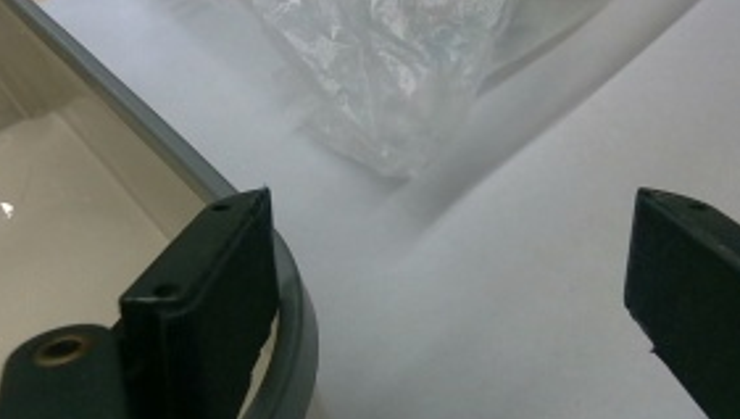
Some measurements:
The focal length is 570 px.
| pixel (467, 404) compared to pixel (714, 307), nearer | Pixel (714, 307) |
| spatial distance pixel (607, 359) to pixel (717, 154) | 10.6 centimetres |
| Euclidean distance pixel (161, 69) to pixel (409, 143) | 14.4 centimetres |
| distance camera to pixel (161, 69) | 30.0 centimetres |
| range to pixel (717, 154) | 22.2 centimetres |
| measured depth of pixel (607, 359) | 17.8 centimetres |
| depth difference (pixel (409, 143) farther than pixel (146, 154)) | 9.4 centimetres |
